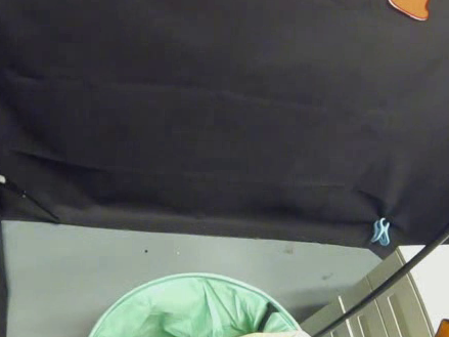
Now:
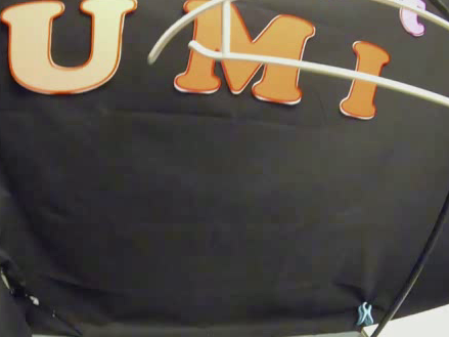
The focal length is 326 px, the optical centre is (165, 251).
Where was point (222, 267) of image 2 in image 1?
[226, 151]
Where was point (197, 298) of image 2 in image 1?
[193, 186]
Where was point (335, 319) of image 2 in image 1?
[349, 229]
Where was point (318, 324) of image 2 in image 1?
[329, 231]
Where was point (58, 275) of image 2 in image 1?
[31, 148]
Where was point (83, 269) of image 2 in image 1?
[56, 146]
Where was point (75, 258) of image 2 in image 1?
[46, 132]
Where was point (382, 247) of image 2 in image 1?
[411, 162]
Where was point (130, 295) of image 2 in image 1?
[113, 178]
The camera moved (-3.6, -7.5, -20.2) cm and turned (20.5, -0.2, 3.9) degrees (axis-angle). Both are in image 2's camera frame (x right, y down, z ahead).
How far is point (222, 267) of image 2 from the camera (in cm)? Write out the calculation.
In image 1: (226, 151)
Lens distortion: too large to triangulate
Depth ≈ 121.5 cm
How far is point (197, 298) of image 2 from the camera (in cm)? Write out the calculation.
In image 1: (193, 186)
Lens distortion: too large to triangulate
Depth ≈ 131.0 cm
